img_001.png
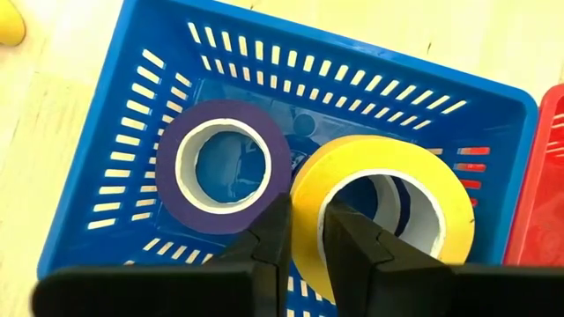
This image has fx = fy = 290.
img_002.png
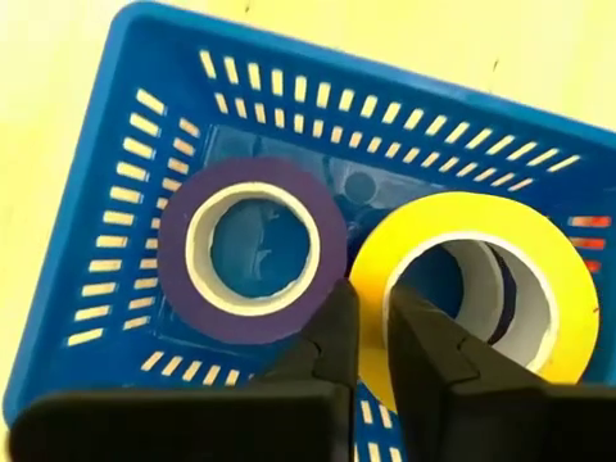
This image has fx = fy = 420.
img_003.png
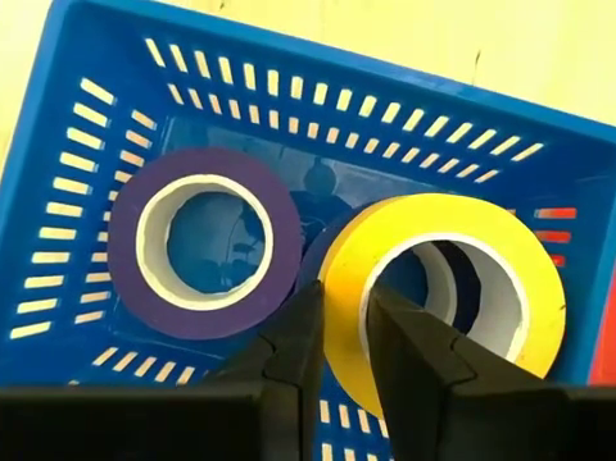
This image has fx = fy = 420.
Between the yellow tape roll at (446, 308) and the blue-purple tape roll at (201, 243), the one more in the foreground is the yellow tape roll.
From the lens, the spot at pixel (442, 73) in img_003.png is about 16.2 centimetres away.
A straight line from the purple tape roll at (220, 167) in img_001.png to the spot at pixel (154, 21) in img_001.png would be 7.5 centimetres long.
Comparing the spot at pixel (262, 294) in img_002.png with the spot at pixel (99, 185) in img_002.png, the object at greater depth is the spot at pixel (262, 294) in img_002.png.
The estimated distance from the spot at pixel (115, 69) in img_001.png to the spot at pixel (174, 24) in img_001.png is 3.0 centimetres.
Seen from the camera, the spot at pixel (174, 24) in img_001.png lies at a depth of 11.2 centimetres.
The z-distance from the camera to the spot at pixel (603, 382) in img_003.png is 16.0 centimetres.
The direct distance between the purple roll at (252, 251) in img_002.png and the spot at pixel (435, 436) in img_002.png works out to 10.7 centimetres.
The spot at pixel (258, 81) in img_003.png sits 11.9 centimetres from the camera.
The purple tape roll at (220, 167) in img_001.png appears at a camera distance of 15.3 centimetres.
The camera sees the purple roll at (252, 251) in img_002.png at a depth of 16.0 centimetres.
